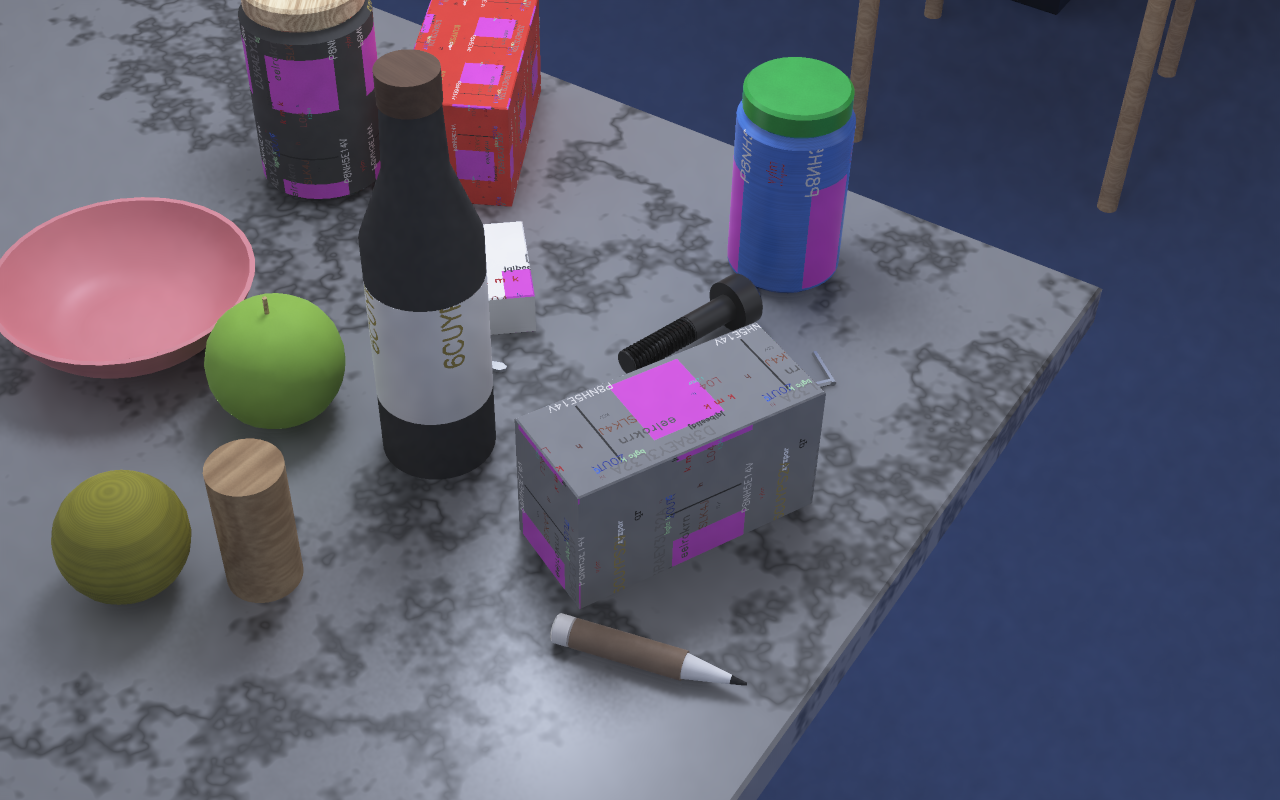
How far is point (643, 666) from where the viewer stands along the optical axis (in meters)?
0.806

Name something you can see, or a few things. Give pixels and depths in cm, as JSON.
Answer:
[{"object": "ball", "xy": [121, 537], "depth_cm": 79.4}, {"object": "jar", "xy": [790, 173], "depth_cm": 94.6}]

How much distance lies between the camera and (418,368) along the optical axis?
0.846 metres

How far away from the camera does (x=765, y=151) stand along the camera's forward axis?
943 mm

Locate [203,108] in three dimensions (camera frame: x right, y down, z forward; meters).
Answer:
(-0.287, -0.192, 1.139)

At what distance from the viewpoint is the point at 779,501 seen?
87.4 cm

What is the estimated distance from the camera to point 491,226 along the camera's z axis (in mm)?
1010

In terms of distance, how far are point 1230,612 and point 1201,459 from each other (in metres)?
0.237

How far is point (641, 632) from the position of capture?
830 mm

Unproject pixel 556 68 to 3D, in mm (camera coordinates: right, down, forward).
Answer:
(-129, -511, 2670)

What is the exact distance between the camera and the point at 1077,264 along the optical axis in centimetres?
234.6

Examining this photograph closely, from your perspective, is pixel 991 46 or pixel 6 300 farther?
pixel 991 46

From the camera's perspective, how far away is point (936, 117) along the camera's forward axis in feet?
8.505

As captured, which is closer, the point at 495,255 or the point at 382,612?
the point at 382,612

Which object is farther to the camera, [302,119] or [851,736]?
[851,736]

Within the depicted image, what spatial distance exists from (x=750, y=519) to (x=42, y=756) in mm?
351

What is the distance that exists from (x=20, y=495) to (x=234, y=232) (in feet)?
0.637

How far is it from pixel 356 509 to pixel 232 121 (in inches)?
14.24
